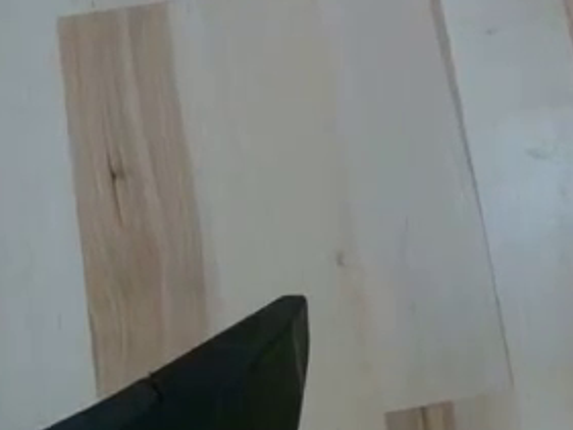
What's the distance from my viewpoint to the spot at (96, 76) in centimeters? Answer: Approximately 24.7 cm.
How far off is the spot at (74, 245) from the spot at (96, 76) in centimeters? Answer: Approximately 5.9 cm.
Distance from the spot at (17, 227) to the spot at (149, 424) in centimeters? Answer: Approximately 19.1 cm.
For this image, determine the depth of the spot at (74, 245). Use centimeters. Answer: Approximately 23.9 cm.
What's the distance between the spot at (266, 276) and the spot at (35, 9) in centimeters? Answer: Approximately 12.5 cm.
